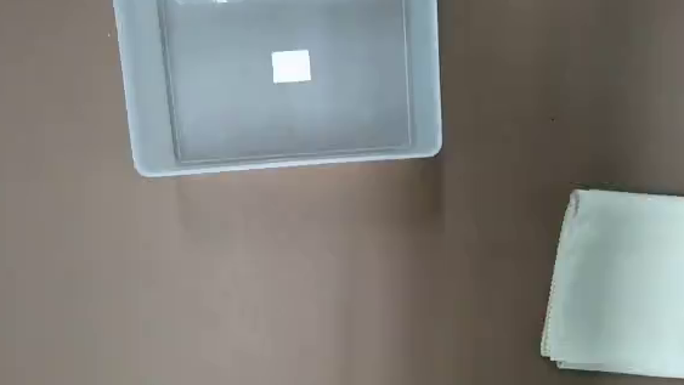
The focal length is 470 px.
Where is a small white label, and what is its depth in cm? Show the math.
Location: (289, 63)
Edge pixels: (272, 67), (309, 65)
Size in pixels = sqrt((309 - 272)^2 + (67 - 65)^2) = 37 px
Actual size ≈ 4.4 cm
Depth = focal length * actual size / size in pixels = 470 * 4.4 / 37 = 55.9 cm
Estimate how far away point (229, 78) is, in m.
0.575
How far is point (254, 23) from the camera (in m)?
0.565
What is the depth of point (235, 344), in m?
0.622
